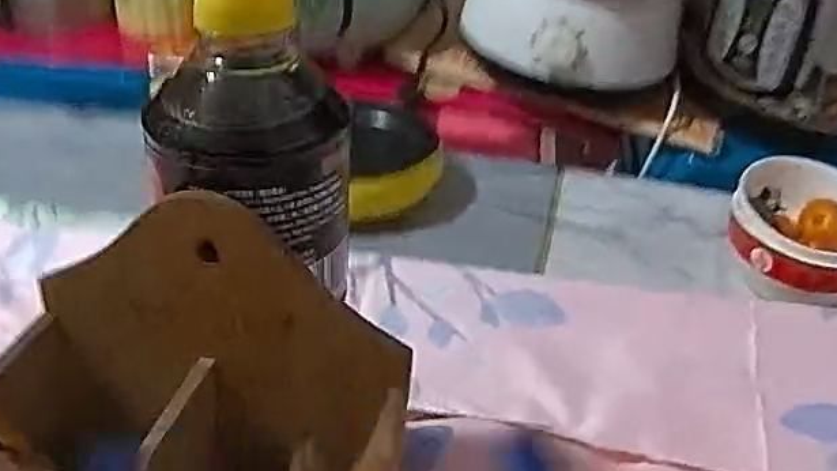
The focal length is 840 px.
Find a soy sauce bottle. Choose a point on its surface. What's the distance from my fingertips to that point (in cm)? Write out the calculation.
Where the fingertips would meet: pixel (322, 466), depth ≈ 12.9 cm
Soy sauce bottle: pixel (242, 123), depth ≈ 27.8 cm
Forward = object depth - fingertip depth = 27.8 - 12.9 = 14.9 cm
Right of the fingertips ≈ -2.6 cm
Down from the fingertips ≈ -7.4 cm
Straight-line distance = √(forward² + right² + down²) = √(14.9² + (-2.6)² + (-7.4)²) = 16.8 cm
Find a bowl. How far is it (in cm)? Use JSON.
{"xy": [779, 264], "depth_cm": 50.6}
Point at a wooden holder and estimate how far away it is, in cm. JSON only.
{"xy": [196, 343], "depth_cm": 30.0}
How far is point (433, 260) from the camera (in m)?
0.554
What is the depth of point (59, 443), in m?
0.314
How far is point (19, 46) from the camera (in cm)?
97.2
